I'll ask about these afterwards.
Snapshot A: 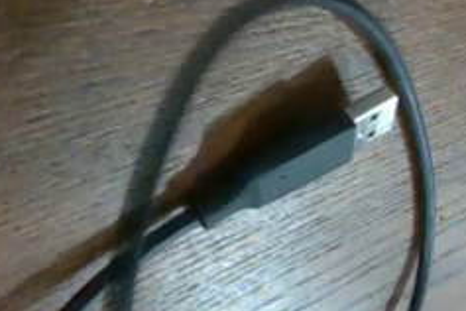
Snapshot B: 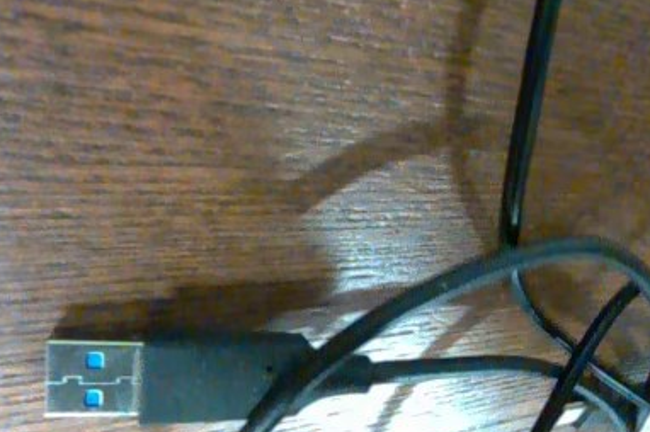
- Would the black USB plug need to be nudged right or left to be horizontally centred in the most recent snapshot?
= right
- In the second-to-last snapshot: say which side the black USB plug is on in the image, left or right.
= right
